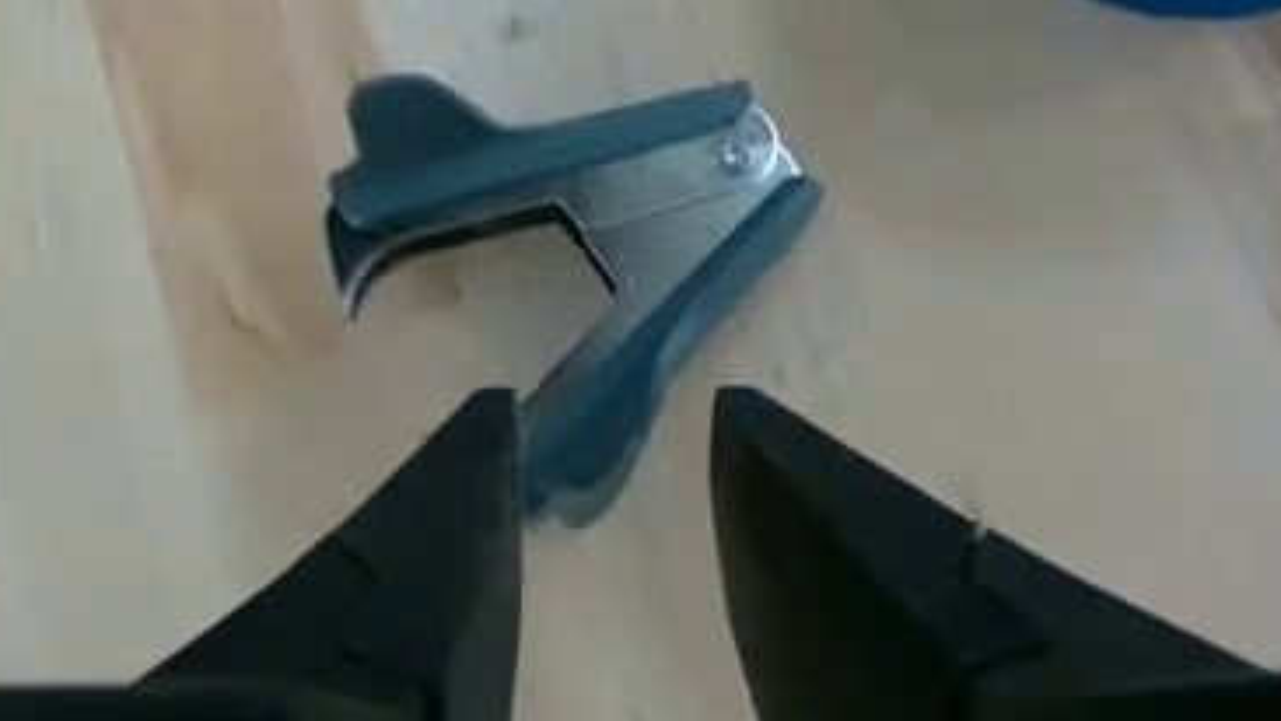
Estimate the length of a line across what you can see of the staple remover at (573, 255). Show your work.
Real span ≈ 5.3 cm
Endpoints: (351, 99), (700, 345)
Apparent span = √((700 - 351)² + (345 - 99)²) = 427 px
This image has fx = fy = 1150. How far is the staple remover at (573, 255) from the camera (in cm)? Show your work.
Distance = focal length · real span / apparent span = 1150 · 5.3 / 427 = 14.3 cm
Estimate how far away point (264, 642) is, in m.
0.06
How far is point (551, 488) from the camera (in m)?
0.13
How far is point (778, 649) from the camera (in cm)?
8.7
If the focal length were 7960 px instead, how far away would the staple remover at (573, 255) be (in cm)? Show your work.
Distance = focal length · real span / apparent span = 7960 · 5.3 / 427 = 98.8 cm
